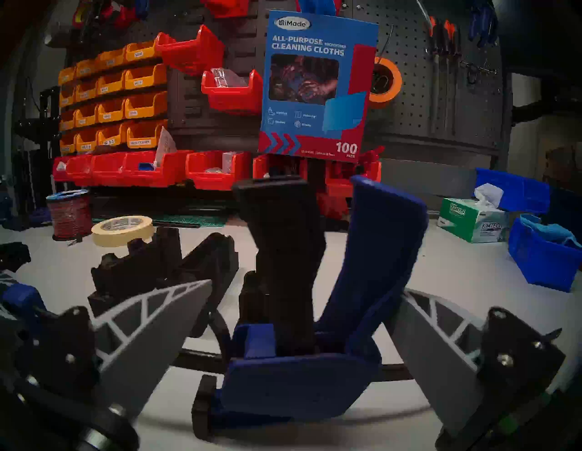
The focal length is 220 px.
Could you tell me how far apart the spot at 322,299 and the blue pistol handle at 378,251 really are, in centimetres? Answer: 19.6
What's the z-distance of the spot at 305,163 from the camera, in centimetres? Answer: 41.6
From where this photo was taken, how far away is the spot at 150,234, in centimetres? Answer: 41.5
how far between the spot at 166,36 and the spot at 79,206
(Unit: centimetres) Answer: 39.9
Depth reading at the blue pistol handle at 378,251, in centimetres? Answer: 8.0
